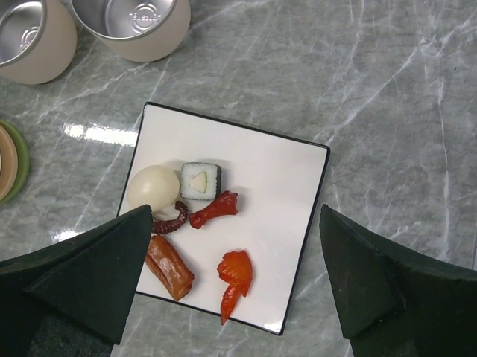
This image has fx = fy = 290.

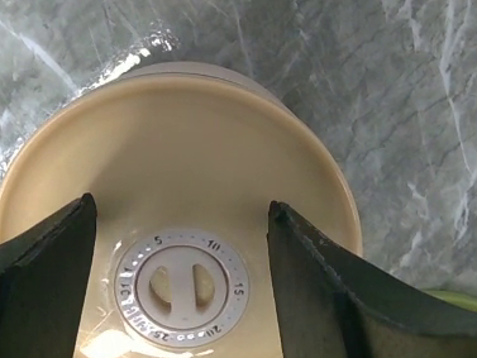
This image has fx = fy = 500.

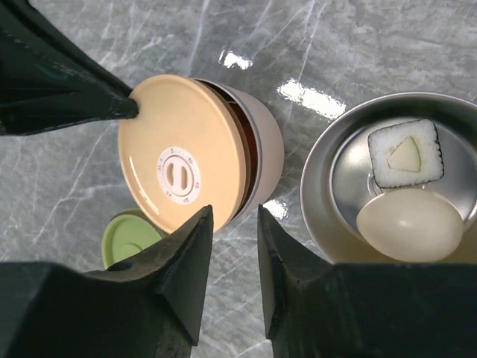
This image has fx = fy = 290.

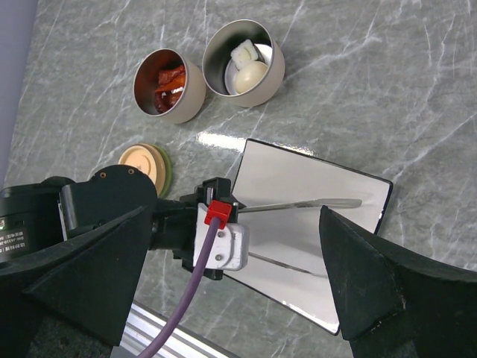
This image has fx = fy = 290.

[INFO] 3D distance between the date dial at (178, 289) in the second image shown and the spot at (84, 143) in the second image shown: 0.06 m
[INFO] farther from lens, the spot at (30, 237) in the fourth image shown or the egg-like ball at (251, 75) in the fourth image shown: the egg-like ball at (251, 75) in the fourth image shown
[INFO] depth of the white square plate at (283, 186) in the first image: 0.33 m
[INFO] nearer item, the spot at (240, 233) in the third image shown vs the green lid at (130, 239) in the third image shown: the spot at (240, 233) in the third image shown
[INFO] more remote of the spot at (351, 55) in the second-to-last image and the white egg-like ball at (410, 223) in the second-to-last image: the spot at (351, 55) in the second-to-last image
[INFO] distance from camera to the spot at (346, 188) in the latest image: 0.39 m
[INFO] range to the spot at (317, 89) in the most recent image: 0.44 m
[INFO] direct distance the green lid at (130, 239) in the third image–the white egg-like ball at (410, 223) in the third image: 0.28 m
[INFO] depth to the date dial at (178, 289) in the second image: 0.16 m
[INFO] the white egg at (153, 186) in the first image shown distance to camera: 0.30 m
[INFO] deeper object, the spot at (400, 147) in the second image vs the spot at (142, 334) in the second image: the spot at (400, 147) in the second image
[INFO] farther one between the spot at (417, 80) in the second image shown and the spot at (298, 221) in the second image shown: the spot at (417, 80) in the second image shown
